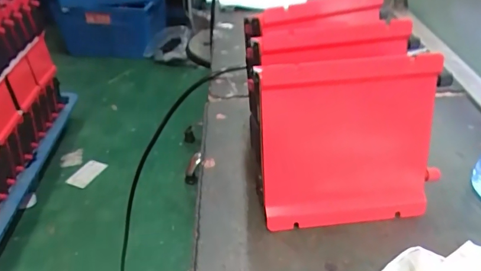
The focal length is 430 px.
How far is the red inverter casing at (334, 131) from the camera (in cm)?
43.4
